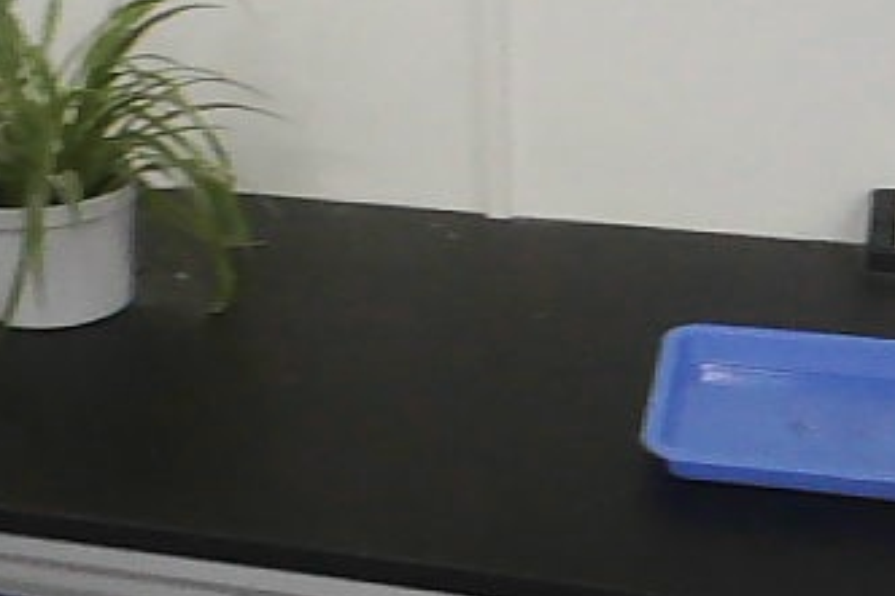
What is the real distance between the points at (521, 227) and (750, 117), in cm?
29.8
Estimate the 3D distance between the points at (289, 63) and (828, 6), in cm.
62.4
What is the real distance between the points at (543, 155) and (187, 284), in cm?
44.5
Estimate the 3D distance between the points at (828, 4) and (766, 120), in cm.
13.9
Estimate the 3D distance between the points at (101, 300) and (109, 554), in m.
0.43
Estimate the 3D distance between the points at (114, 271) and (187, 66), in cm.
30.6
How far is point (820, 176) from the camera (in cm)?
148.9
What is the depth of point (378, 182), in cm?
160.7
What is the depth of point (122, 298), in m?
1.36
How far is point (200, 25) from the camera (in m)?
1.57
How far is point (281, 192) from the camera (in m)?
1.63
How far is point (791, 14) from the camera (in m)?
1.43
